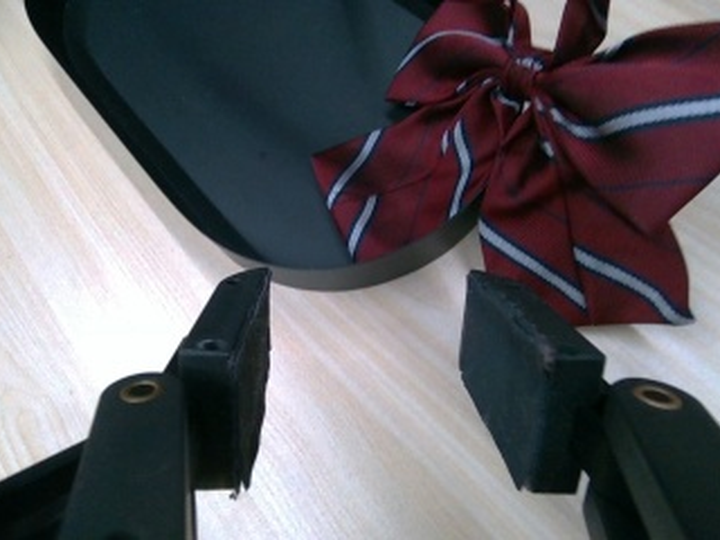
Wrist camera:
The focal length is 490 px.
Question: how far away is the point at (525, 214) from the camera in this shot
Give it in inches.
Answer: 6.8 in

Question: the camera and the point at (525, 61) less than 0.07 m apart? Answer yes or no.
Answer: no

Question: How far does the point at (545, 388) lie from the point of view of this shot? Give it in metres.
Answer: 0.073 m

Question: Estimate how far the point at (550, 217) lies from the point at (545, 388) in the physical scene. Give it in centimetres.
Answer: 10.8 cm

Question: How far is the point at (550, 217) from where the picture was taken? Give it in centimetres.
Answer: 16.9 cm

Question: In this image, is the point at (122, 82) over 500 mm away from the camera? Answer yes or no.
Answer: no

